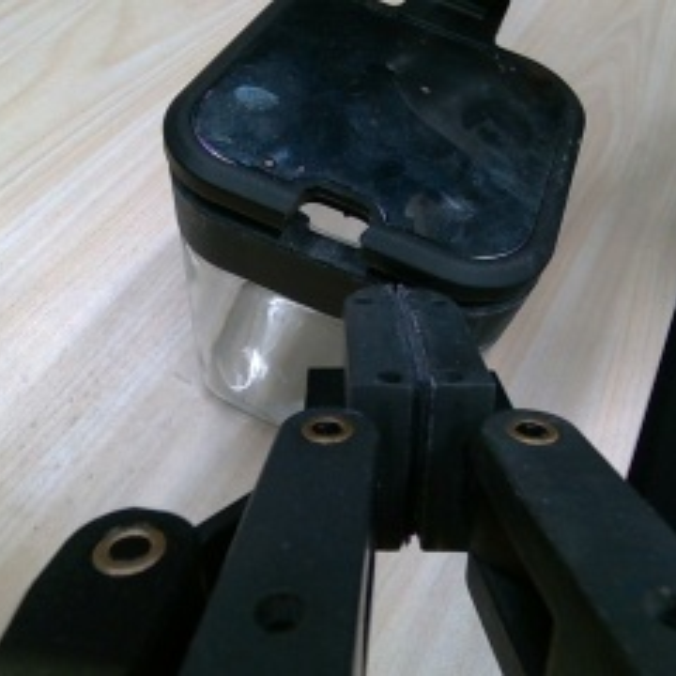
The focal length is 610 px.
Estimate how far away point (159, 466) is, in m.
0.168
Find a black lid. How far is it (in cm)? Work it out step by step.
Position in the image: (361, 108)
Edge pixels: (197, 78), (571, 175)
Span in the image = √((571 - 197)² + (175 - 78)²) = 386 px
True span ≈ 7.4 cm
Distance = focal length × true span / span in the image = 610 × 7.4 / 386 = 11.7 cm
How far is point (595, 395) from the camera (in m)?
0.202
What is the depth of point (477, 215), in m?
0.111
